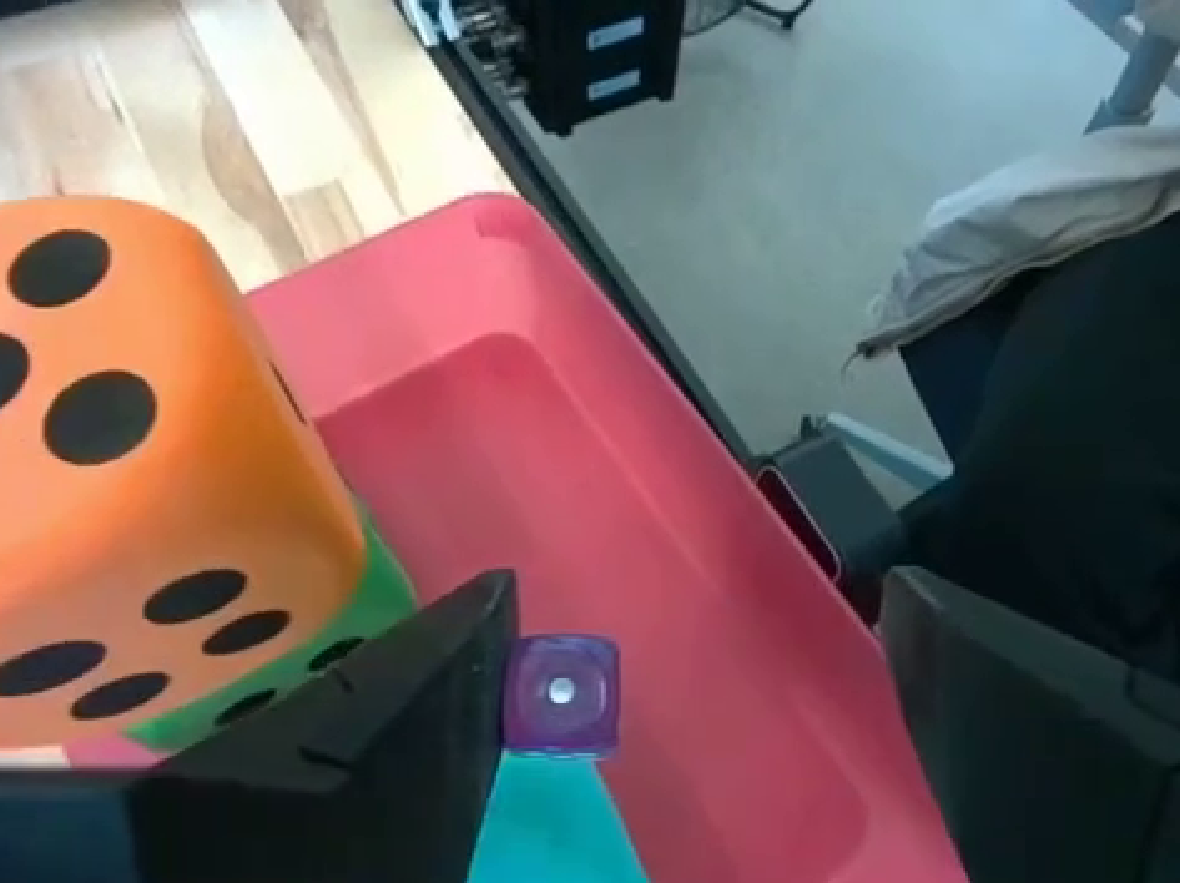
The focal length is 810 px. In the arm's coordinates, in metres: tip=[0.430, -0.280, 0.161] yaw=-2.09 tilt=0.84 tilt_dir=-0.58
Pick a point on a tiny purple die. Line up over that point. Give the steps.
Tiny purple die: at (565, 694)
Spot straight below the gripper: (631, 761)
Gap right in the image ≈ -0.018 m
Gap up in the image ≈ -0.016 m (measured in the arm's xy plane; from this camera angle, the point appears above the landing spot)
Image right, in the arm's axes = (cos(yaw), sin(yaw)) = (cos(-2.09), sin(-2.09)) = (-0.496, -0.868)
Image up, in the arm's axes = (-sin(yaw), cos(yaw)) = (0.868, -0.496)
Move = gap right × image right + gap up × image up = -0.018 × (-0.496, -0.868) + (-0.016) × (0.868, -0.496) = (-0.005, 0.024) m
Goal = tip + move = (0.430, -0.280) + (-0.005, 0.024) = (0.425, -0.256) m
Length of the move = √((-0.005)² + 0.024²) = 0.025 m
Lined up already (within 0.02 m)? 0.025 ≥ 0.02, so no
